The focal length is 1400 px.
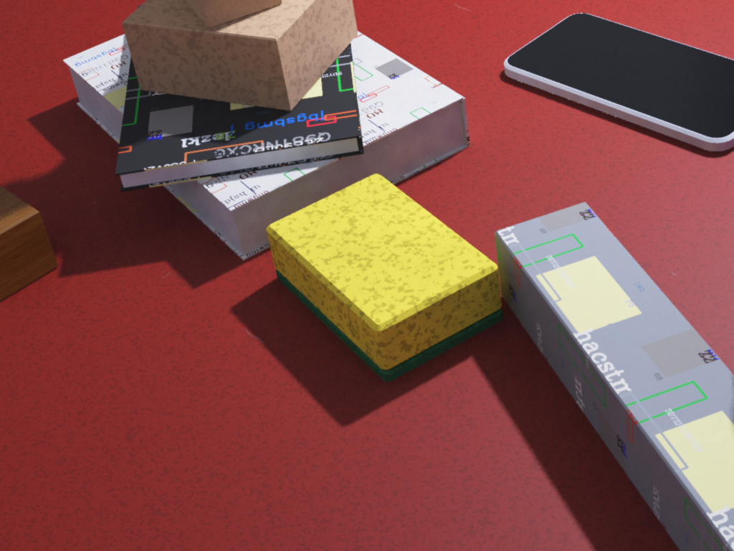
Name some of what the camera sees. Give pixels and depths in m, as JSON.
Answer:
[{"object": "phone", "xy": [634, 78], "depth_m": 0.749}]

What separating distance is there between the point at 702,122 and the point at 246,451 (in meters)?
0.29

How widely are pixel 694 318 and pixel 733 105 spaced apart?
0.520 feet

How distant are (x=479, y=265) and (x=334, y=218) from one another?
0.08 m

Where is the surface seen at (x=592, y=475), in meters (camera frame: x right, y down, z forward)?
(0.088, 0.078, 0.545)

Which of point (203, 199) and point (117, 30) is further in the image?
point (117, 30)

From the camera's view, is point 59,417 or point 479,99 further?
point 479,99

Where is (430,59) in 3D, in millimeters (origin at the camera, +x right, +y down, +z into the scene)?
(37, -125, 812)

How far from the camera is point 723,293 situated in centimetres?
61.7

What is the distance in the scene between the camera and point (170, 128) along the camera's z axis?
71.3cm

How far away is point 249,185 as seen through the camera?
2.237 feet

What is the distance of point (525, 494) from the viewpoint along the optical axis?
54.3cm

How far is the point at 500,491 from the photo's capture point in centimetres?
54.6

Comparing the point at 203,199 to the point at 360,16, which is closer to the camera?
the point at 203,199

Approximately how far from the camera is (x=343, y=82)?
72.4 centimetres

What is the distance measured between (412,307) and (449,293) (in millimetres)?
18

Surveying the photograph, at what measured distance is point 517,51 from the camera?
789mm

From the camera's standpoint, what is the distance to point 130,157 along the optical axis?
0.70 metres
